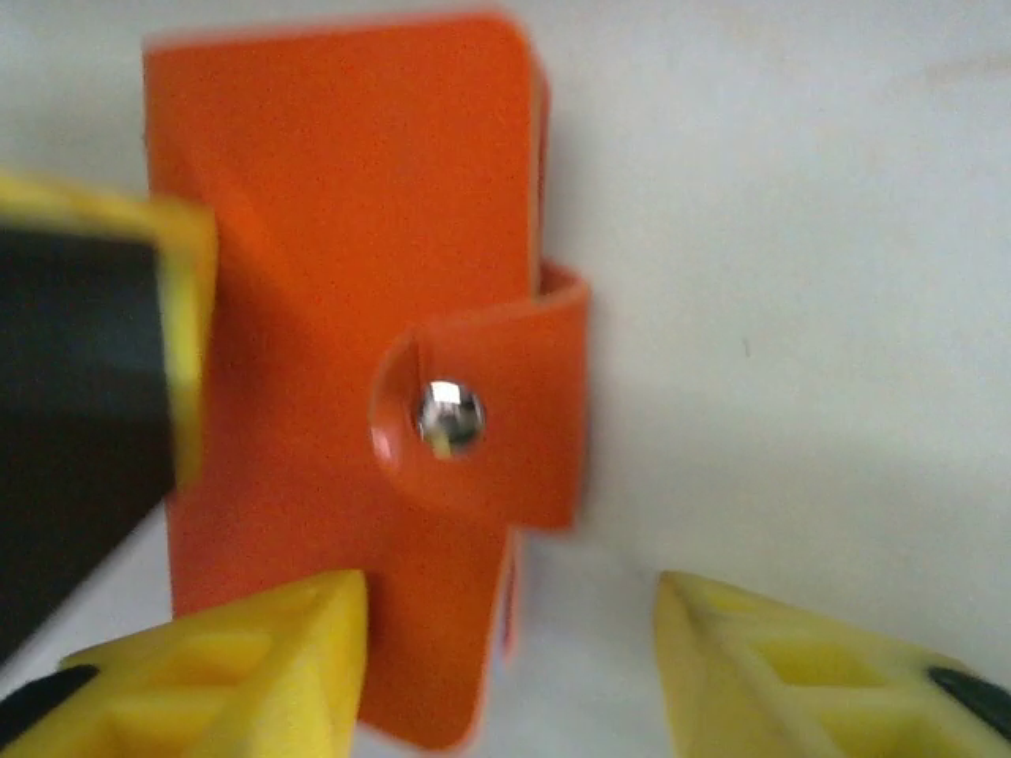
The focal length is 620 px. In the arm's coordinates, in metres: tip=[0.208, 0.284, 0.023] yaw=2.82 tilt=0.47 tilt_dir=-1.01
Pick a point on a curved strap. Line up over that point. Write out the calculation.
Curved strap: pixel (529, 458)
Where the gripper would land: (511, 600)
Gap right in the picture ≈ 0.004 m
Gap up in the picture ≈ 0.025 m
Picture right, in the arm's axes = (cos(yaw), sin(yaw)) = (cos(2.82), sin(2.82)) = (-0.949, 0.316)
Picture up, in the arm's axes = (-sin(yaw), cos(yaw)) = (-0.316, -0.949)
Move = gap right × picture right + gap up × picture up = 0.004 × (-0.949, 0.316) + 0.025 × (-0.316, -0.949) = (-0.012, -0.022) m
Goal = tip + move = (0.208, 0.284) + (-0.012, -0.022) = (0.196, 0.262) m
Length of the move = √((-0.012)² + (-0.022)²) = 0.025 m
Already lined up (within 0.02 m)? 0.025 ≥ 0.02, so no
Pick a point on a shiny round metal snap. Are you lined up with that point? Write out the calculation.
Shiny round metal snap: pixel (449, 416)
Where the gripper would land: (511, 600)
Gap right in the picture ≈ -0.006 m
Gap up in the picture ≈ 0.031 m
Picture right, in the arm's axes = (cos(yaw), sin(yaw)) = (cos(2.82), sin(2.82)) = (-0.949, 0.316)
Picture up, in the arm's axes = (-sin(yaw), cos(yaw)) = (-0.316, -0.949)
Move = gap right × picture right + gap up × picture up = -0.006 × (-0.949, 0.316) + 0.031 × (-0.316, -0.949) = (-0.004, -0.031) m
Goal = tip + move = (0.208, 0.284) + (-0.004, -0.031) = (0.204, 0.253) m
Length of the move = √((-0.004)² + (-0.031)²) = 0.031 m
Lined up (within 0.02 m)? 0.031 ≥ 0.02, so no
